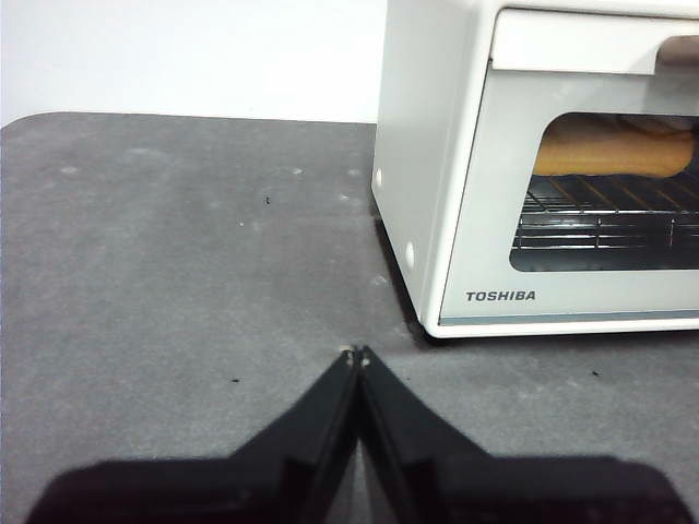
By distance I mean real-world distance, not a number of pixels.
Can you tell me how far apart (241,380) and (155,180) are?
1.008ft

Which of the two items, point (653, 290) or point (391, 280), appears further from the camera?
point (391, 280)

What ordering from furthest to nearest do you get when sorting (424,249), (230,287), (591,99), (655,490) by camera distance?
1. (230,287)
2. (424,249)
3. (591,99)
4. (655,490)

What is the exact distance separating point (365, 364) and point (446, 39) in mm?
185

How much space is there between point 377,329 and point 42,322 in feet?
0.704

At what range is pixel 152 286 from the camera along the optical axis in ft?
1.170

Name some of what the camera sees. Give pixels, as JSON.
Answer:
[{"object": "wire rack", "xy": [606, 212]}]

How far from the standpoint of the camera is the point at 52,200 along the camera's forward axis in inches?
18.16

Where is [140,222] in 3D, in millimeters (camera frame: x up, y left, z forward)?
(36, 190, 435)

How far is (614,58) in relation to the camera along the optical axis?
214mm

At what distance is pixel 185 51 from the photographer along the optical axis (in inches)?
26.15

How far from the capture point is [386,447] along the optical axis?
0.271 ft

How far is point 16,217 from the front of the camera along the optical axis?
0.429 m

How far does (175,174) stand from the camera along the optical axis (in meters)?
0.529

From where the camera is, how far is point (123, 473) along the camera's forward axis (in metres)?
0.055

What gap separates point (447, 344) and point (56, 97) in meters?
0.653

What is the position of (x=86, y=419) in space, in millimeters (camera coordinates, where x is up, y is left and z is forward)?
(-81, 139, 257)

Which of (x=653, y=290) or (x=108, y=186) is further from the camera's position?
(x=108, y=186)
